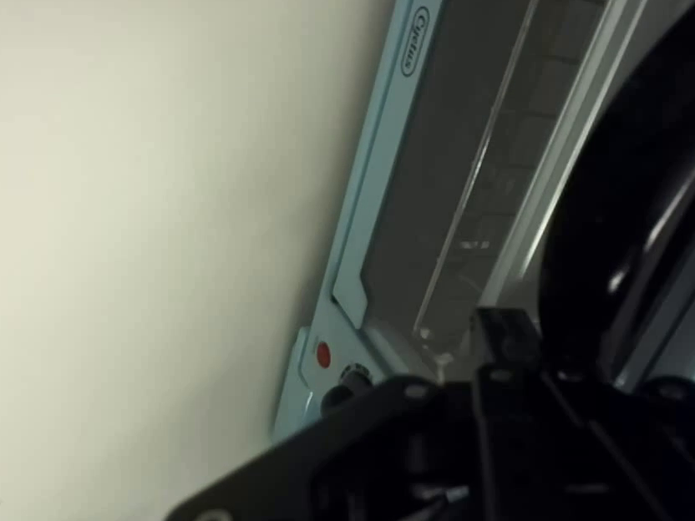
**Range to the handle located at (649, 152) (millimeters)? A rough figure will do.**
Around 124 millimeters.

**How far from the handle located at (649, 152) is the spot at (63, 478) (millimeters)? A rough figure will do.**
Around 338 millimeters.

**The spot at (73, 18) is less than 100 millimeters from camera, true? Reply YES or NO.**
NO.

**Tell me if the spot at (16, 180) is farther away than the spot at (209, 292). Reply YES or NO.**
NO.

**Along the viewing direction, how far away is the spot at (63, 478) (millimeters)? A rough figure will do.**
Around 341 millimeters.

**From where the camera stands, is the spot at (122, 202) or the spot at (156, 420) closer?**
The spot at (122, 202).

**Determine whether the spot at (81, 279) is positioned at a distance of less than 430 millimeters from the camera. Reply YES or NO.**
YES.

